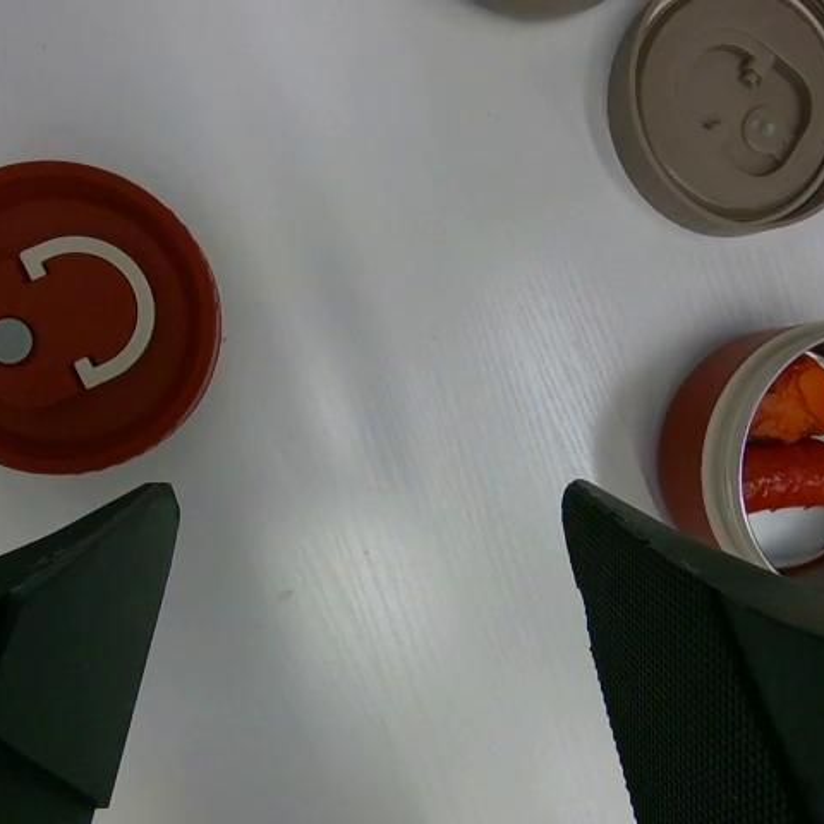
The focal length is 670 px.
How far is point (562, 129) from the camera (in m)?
0.28
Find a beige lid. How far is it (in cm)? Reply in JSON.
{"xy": [745, 102], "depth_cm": 29.2}
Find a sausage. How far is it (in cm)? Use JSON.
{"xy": [805, 472], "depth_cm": 26.9}
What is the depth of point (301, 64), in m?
0.27
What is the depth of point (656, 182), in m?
0.28
